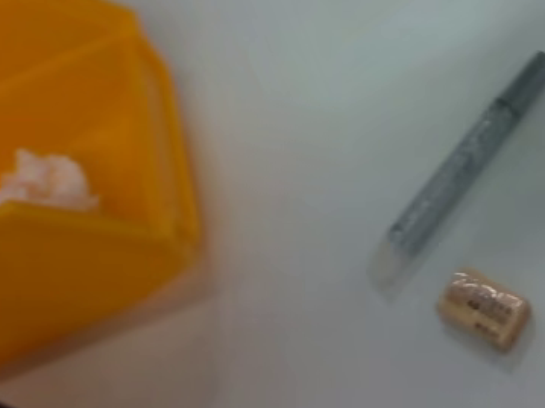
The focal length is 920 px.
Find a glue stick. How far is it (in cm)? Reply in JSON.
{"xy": [463, 163], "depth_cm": 41.6}
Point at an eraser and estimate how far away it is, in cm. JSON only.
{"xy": [481, 307], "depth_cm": 37.8}
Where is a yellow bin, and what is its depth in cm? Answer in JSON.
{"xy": [6, 210], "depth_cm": 34.8}
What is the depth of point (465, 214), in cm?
41.5
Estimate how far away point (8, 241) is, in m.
0.365
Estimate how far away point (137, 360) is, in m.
0.434
